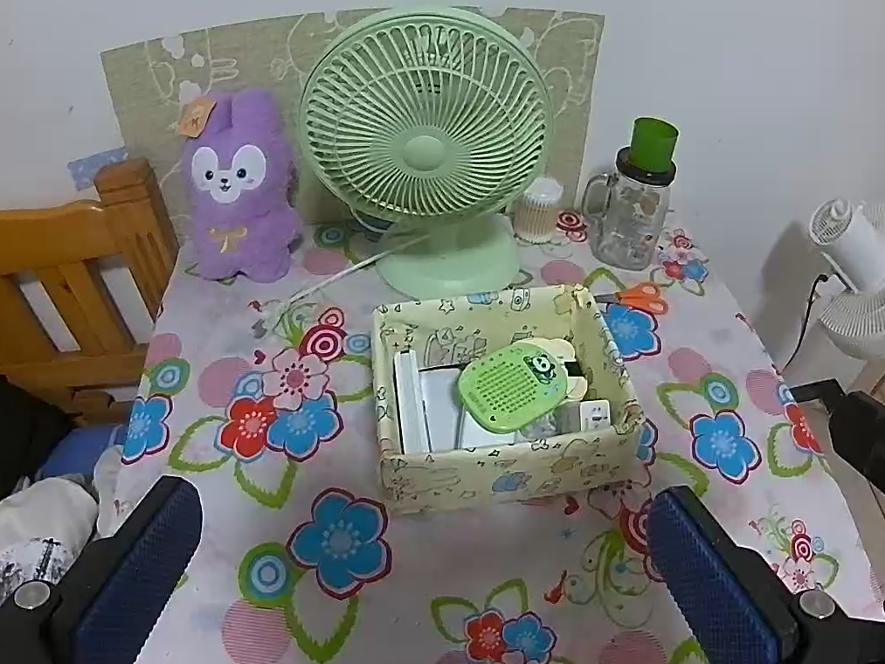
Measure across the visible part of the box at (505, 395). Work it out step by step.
Actual size: about 17.6 cm
Opposite edges: (494, 293), (517, 499)
Apparent size = sqrt((517 - 494)^2 + (499 - 293)^2) = 207 px
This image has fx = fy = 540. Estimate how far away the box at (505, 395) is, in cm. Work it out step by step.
Distance = focal length * actual size / apparent size = 540 * 17.6 / 207 = 45.9 cm
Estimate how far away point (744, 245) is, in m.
0.835
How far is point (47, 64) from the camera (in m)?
0.473
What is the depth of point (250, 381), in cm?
52.5
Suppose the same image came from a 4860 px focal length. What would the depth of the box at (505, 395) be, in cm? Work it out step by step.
Distance = focal length * actual size / apparent size = 4860 * 17.6 / 207 = 413.2 cm
